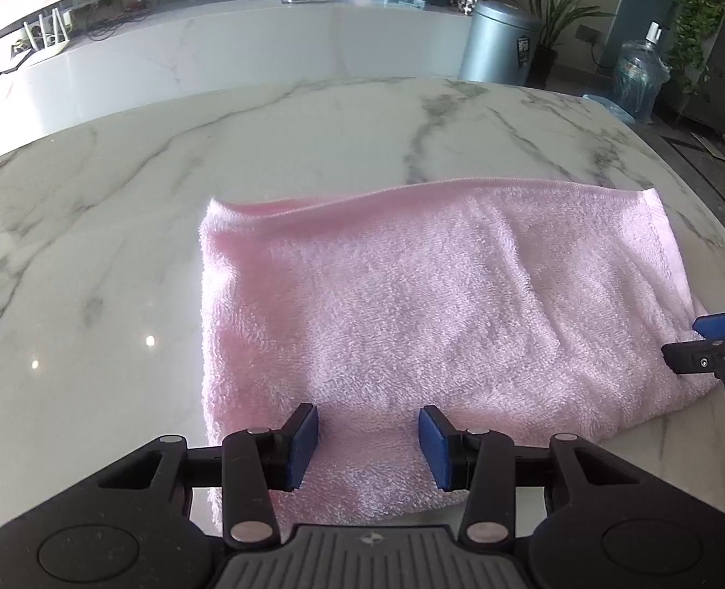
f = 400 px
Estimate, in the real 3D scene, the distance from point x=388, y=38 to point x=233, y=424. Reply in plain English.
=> Looks like 139.7 cm.
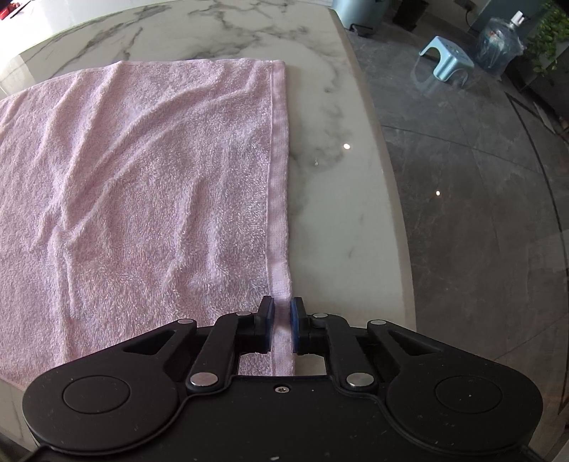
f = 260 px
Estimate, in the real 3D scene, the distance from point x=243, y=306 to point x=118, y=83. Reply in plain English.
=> Looks like 22.4 cm.
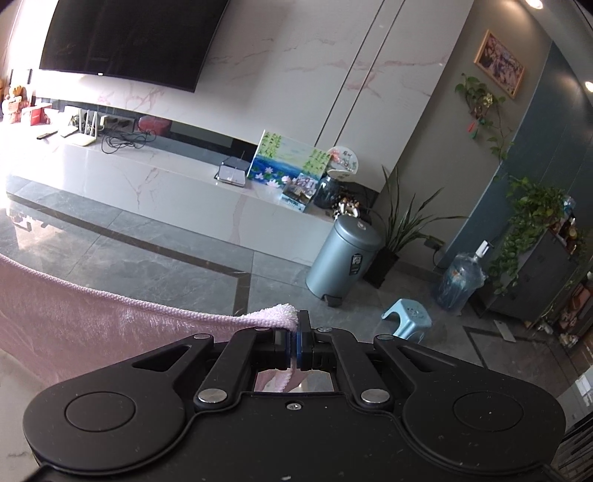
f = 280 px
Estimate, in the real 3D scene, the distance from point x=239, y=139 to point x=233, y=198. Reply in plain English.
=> Looks like 32.7 cm.
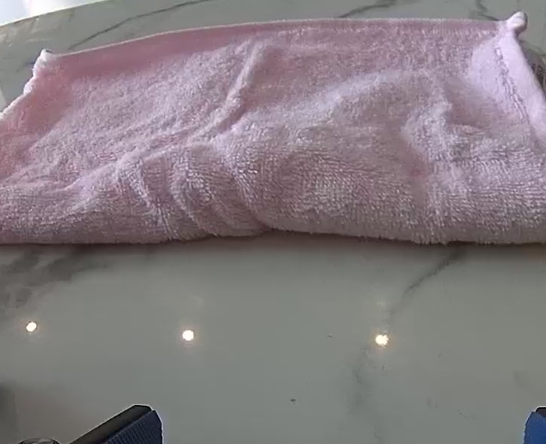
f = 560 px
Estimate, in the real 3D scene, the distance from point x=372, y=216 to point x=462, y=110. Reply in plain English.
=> Looks like 8.7 cm.
